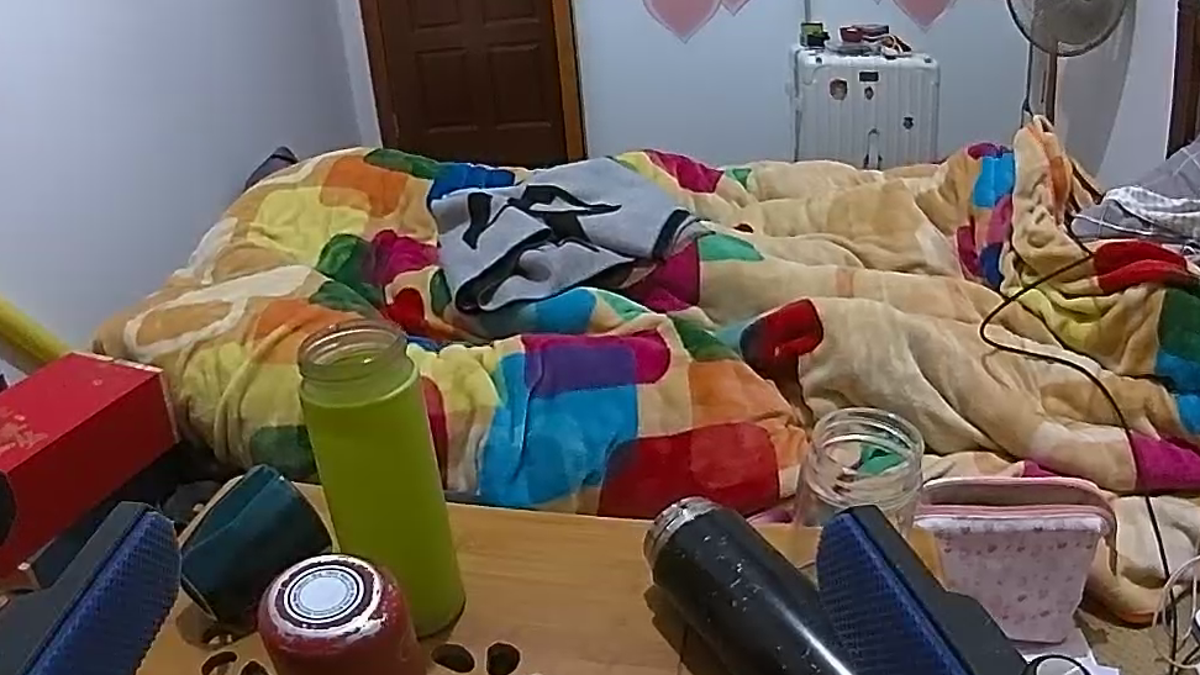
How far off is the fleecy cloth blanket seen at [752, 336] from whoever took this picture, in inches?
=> 30.7 in.
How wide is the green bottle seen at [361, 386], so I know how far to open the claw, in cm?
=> 5.9 cm.
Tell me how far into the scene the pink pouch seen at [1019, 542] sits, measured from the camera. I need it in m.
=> 0.476 m.
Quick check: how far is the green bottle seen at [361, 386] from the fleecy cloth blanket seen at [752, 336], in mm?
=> 544 mm.
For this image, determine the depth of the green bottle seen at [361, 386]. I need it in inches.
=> 14.0 in.
